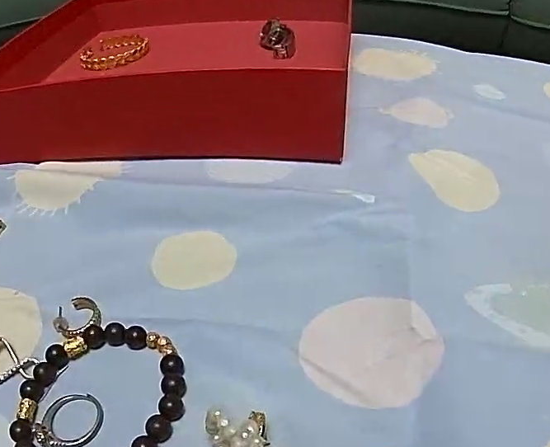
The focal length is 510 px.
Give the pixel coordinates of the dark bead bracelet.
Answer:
(133, 411)

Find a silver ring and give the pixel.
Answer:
(72, 420)

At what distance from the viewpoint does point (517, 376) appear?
0.152 m

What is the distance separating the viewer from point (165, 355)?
0.162m

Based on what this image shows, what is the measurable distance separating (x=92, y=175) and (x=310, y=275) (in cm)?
13.2

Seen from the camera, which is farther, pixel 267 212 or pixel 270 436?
pixel 267 212

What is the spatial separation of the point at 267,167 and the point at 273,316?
0.094 meters

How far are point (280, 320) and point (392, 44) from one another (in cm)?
28.7

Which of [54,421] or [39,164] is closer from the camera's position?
[54,421]

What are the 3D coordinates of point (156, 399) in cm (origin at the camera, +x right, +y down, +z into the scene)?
(-3.9, 5.6, 15.4)

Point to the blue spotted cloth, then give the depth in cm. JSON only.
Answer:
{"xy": [512, 230], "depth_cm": 20.9}

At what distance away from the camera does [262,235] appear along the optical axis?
210 mm

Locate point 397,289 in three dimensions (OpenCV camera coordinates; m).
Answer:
(0.046, 0.024, 0.184)

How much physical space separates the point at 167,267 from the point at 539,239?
0.528ft

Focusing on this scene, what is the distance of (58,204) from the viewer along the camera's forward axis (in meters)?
0.238

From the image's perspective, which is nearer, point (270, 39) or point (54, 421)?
point (54, 421)

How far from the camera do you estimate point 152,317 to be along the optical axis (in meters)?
0.180

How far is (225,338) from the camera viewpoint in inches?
6.74

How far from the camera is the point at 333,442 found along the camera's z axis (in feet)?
0.455

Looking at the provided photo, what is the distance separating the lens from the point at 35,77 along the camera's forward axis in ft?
1.190
